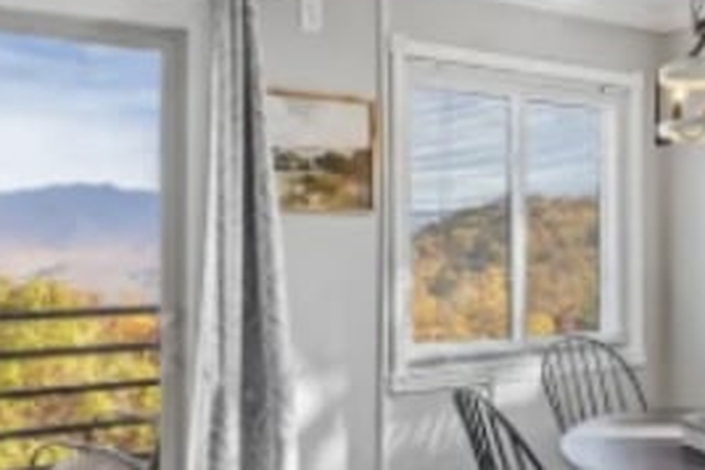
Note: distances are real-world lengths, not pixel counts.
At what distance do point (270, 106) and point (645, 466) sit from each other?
1.74 meters

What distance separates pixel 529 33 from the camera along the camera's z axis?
12.1ft

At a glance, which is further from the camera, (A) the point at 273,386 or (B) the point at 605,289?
(B) the point at 605,289

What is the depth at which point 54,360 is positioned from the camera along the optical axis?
8.98ft

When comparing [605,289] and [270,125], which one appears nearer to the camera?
[270,125]

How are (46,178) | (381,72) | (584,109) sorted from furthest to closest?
(584,109) → (381,72) → (46,178)

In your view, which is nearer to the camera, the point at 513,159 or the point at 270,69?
the point at 270,69

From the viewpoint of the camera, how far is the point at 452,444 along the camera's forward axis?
11.2 ft

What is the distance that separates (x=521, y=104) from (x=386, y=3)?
2.72 feet

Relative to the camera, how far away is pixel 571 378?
3.66 meters

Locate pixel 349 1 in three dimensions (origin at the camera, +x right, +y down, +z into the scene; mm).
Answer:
(-7, -884, 3207)

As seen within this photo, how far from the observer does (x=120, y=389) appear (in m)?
2.83

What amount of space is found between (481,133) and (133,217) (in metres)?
1.56

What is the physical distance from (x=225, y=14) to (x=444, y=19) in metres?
1.05

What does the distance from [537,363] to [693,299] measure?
0.90 m

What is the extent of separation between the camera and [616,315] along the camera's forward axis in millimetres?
3933

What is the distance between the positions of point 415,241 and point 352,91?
26.5 inches

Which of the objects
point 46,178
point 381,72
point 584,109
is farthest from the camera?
point 584,109

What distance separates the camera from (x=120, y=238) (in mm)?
2848

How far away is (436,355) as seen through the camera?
11.2ft

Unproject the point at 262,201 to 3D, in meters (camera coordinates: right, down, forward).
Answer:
(-0.30, -0.11, 2.82)

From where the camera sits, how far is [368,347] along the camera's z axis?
3198 millimetres

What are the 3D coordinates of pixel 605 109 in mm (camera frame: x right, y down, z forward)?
(1216, -595, 3979)
